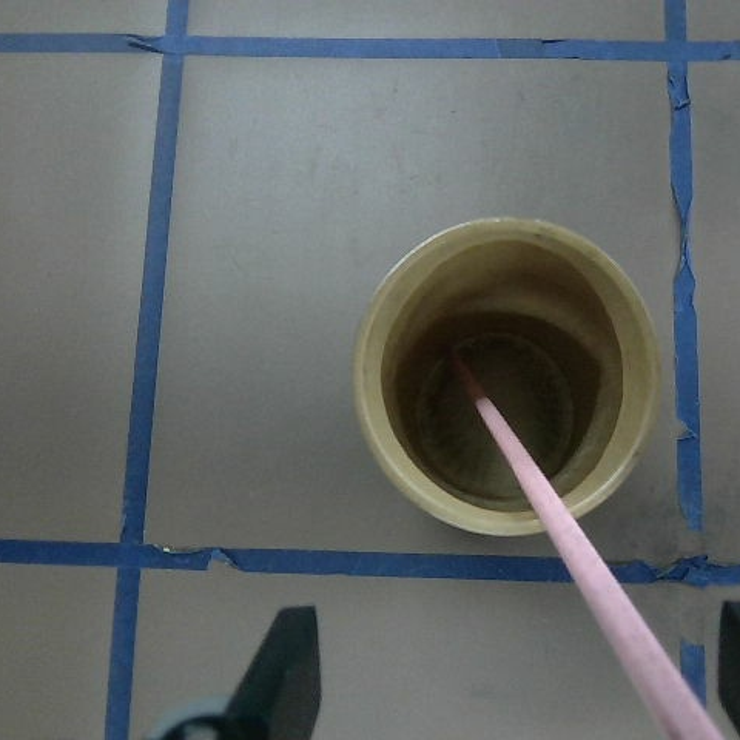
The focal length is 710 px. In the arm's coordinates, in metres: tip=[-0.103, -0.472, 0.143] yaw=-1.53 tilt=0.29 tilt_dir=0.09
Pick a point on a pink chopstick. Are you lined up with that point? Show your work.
Pink chopstick: pixel (666, 694)
Where the gripper would land: (498, 573)
Offset right in the picture ≈ 0.022 m
Offset up in the picture ≈ -0.003 m
Picture right, in the arm's axes = (cos(yaw), sin(yaw)) = (cos(-1.53), sin(-1.53)) = (0.041, -0.999)
Picture up, in the arm's axes = (-sin(yaw), cos(yaw)) = (0.999, 0.041)
Move = offset right × picture right + offset up × picture up = 0.022 × (0.041, -0.999) + (-0.003) × (0.999, 0.041) = (-0.002, -0.022) m
New position = tip + move = (-0.103, -0.472) + (-0.002, -0.022) = (-0.105, -0.494) m
Distance to move = √((-0.002)² + (-0.022)²) = 0.022 m
Lined up (within 0.02 m)? 0.022 ≥ 0.02, so no
